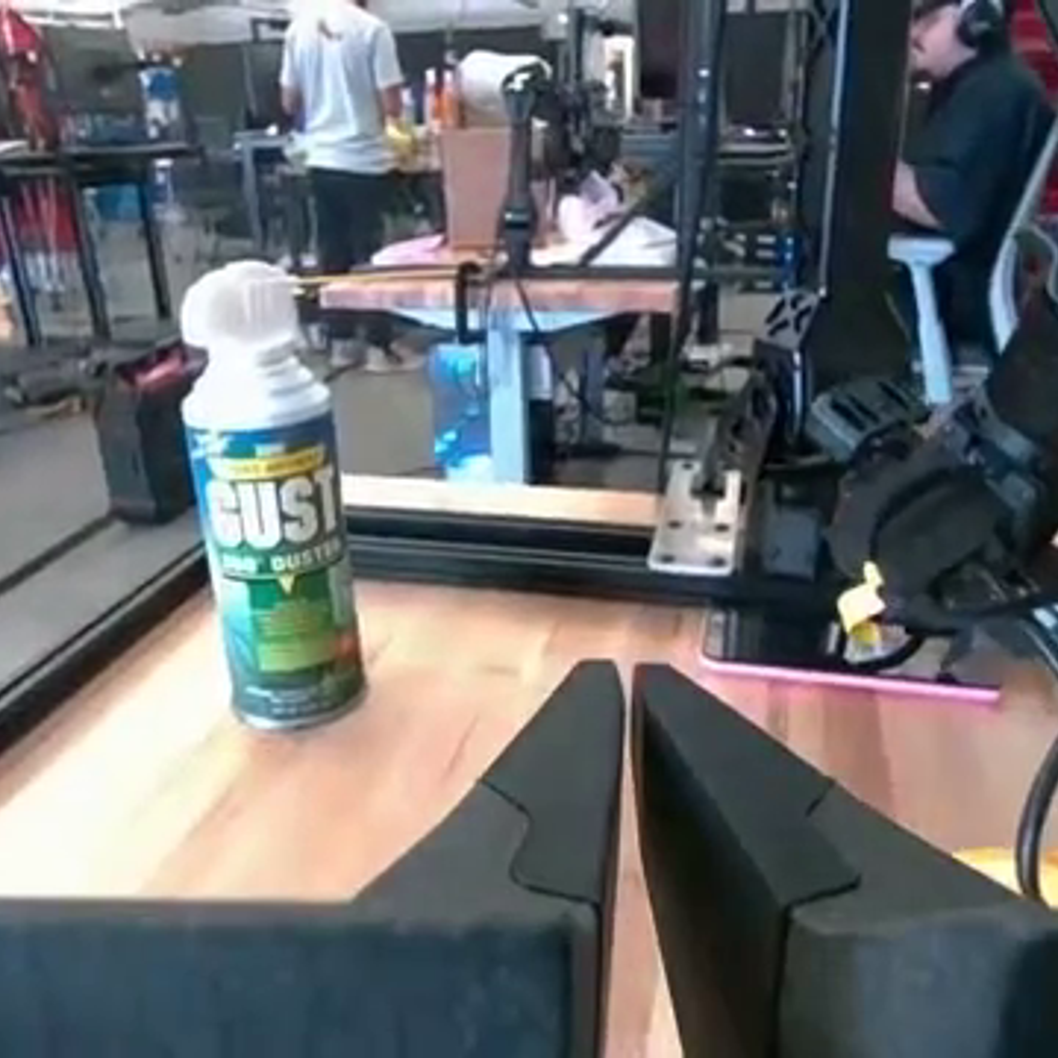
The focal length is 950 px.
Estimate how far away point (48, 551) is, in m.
2.589
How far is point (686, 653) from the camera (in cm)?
52.3
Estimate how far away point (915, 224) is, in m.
2.103
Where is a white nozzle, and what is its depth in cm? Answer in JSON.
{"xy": [239, 318], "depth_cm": 39.8}
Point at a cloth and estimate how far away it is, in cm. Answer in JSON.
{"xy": [977, 201], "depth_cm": 201.8}
